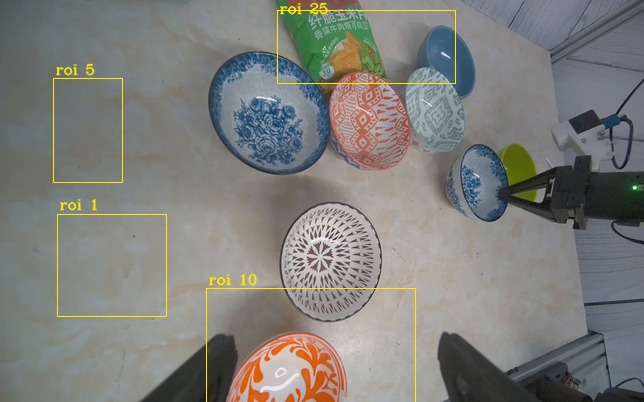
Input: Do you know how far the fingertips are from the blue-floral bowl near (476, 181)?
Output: 39.0 cm
